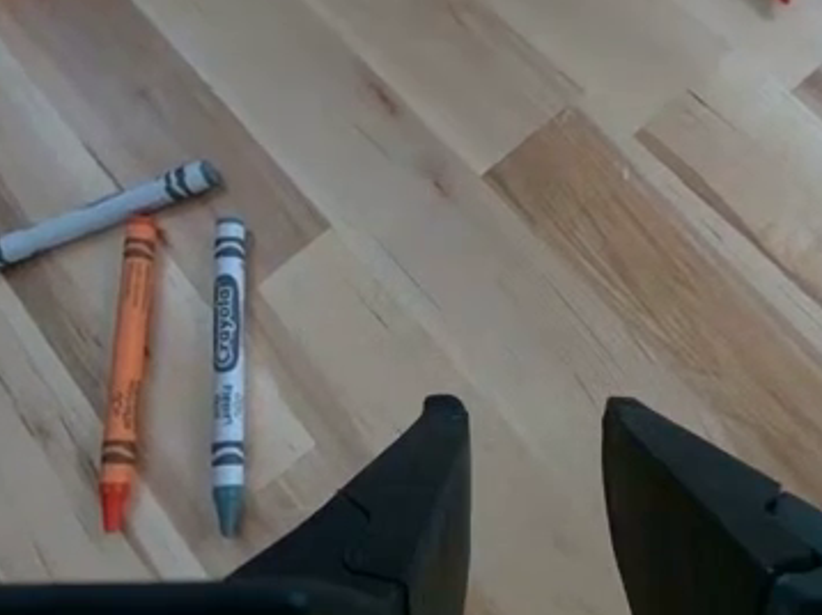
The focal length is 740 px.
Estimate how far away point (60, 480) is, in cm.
21.0
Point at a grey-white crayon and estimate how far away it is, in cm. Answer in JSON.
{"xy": [189, 177], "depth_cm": 22.9}
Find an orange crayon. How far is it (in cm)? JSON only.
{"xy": [143, 232], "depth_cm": 22.5}
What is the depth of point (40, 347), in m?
0.223
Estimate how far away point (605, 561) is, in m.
0.194
